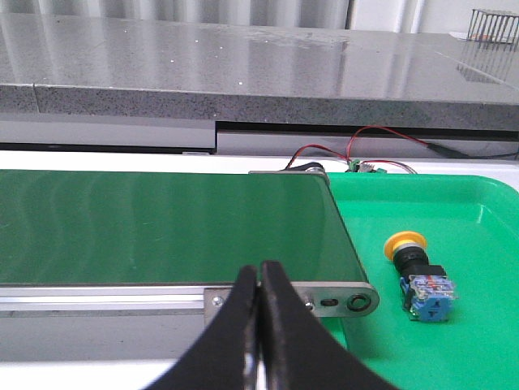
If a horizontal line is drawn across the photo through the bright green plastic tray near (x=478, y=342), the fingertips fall above it.
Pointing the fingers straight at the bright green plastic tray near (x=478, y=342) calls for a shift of 6 inches right and 6 inches down.
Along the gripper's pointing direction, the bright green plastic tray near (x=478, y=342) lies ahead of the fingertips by 5 inches.
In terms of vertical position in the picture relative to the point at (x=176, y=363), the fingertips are further up.
